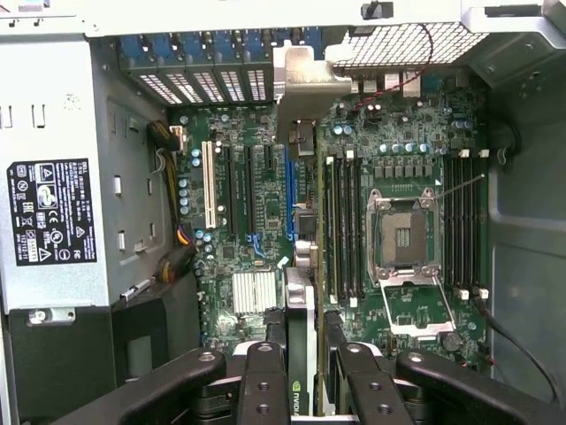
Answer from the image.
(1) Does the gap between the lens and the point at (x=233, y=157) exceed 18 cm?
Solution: Yes.
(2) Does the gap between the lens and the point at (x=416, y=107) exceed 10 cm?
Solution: Yes.
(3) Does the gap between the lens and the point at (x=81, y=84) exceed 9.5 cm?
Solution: Yes.
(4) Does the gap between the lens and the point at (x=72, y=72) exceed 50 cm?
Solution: No.
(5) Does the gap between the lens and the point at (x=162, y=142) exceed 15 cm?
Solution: Yes.
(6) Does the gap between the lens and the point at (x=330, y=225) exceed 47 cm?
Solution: No.
